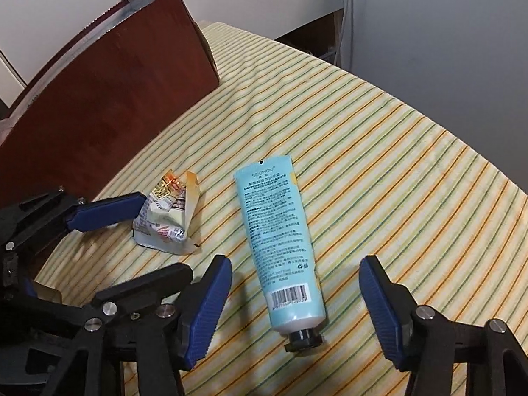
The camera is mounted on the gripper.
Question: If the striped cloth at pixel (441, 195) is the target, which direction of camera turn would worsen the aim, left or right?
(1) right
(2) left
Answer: 2

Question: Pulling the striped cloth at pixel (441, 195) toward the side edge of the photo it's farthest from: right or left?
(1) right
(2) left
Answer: 2

